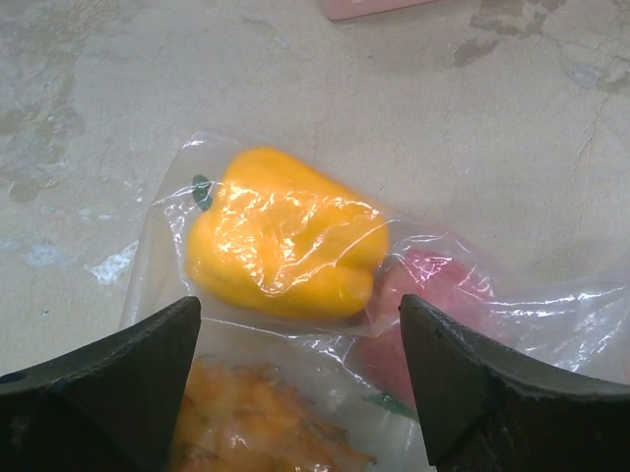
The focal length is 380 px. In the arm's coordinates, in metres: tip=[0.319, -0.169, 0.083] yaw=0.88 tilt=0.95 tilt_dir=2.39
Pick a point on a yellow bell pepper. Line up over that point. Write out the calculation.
Yellow bell pepper: pixel (287, 245)
Where the gripper would land: (298, 303)
Error right in the image ≈ -0.003 m
Error up in the image ≈ 0.023 m
Image right, in the arm's axes = (cos(yaw), sin(yaw)) = (cos(0.88), sin(0.88)) = (0.637, 0.771)
Image up, in the arm's axes = (-sin(yaw), cos(yaw)) = (-0.771, 0.637)
Move = error right * image right + error up * image up = -0.003 * (0.637, 0.771) + 0.023 * (-0.771, 0.637) = (-0.020, 0.012) m
New position = tip + move = (0.319, -0.169) + (-0.020, 0.012) = (0.299, -0.157) m
Distance to move = sqrt((-0.020)^2 + 0.012^2) = 0.023 m
Lined up before the move (within 0.02 m)? 0.023 >= 0.02, so no
